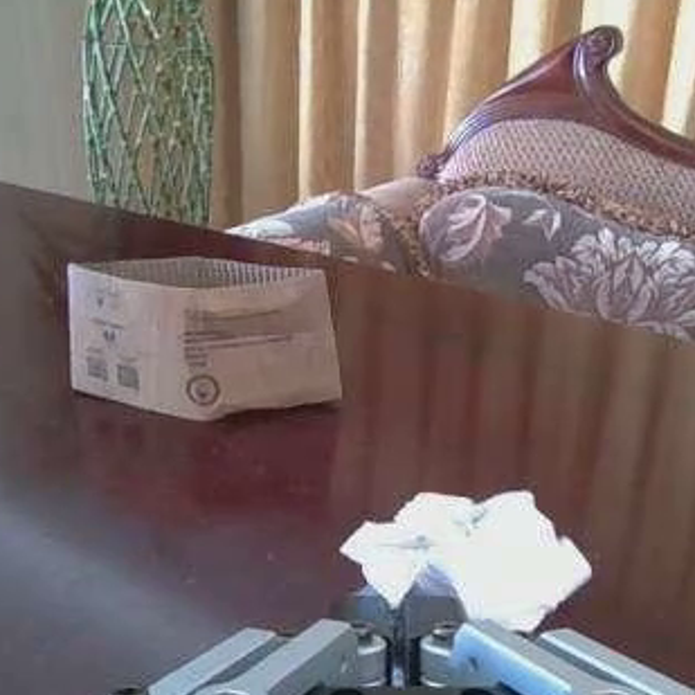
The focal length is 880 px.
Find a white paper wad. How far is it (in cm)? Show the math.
Location: (185, 336)
Edges: (70, 339), (334, 339)
Apparent size = 334 - 70 = 264 px
Actual size ~ 10.7 cm
Depth = focal length * actual size / apparent size = 880 * 10.7 / 264 = 35.7 cm
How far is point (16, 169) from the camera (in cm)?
264.9
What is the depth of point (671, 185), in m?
1.45
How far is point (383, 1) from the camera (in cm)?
228.5
